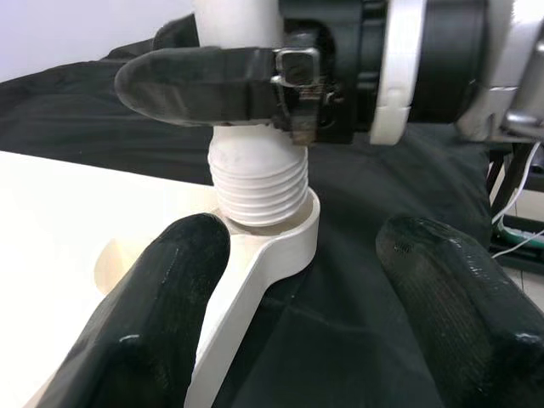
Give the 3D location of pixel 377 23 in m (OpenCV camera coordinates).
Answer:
(0.029, -0.051, 0.098)

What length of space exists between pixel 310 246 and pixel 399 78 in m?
0.124

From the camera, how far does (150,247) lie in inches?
2.97

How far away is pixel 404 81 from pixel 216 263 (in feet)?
0.245

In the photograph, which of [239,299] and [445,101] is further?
[239,299]

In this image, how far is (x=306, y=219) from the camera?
0.196 m

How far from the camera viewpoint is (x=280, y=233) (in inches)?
7.38

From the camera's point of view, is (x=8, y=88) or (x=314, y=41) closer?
(x=314, y=41)

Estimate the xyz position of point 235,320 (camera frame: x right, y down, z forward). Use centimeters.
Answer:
(-1.9, 5.9, 17.1)

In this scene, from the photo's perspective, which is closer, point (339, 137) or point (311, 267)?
point (339, 137)

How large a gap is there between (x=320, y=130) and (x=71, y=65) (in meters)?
0.596

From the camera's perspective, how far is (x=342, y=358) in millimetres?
173

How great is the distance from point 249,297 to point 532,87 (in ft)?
0.473

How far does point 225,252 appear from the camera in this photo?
96 millimetres

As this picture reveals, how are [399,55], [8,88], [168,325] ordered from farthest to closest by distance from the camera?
[8,88] > [399,55] > [168,325]

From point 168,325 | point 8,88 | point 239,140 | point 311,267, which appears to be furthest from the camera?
point 8,88

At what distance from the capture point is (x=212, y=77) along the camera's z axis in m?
0.106

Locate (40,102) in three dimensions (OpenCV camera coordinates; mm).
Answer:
(-338, -144, 495)

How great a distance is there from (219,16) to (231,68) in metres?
0.019

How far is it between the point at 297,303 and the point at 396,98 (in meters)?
0.135

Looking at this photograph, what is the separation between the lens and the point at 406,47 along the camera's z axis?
0.097 m

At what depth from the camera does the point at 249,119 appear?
11.7 centimetres

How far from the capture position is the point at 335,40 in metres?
0.098
